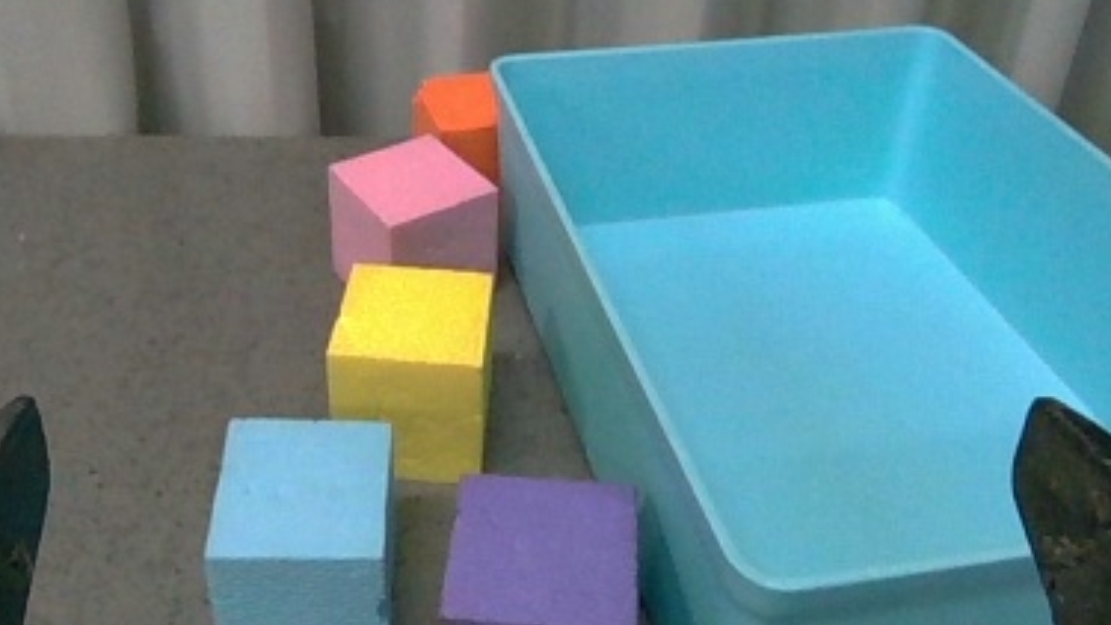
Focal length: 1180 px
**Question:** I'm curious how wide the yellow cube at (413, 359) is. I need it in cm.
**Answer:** 5.9

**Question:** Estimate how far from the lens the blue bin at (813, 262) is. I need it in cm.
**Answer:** 58.3

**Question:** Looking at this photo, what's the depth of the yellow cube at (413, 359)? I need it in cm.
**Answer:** 42.8

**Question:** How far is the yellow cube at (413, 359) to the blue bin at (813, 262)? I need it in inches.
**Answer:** 9.9

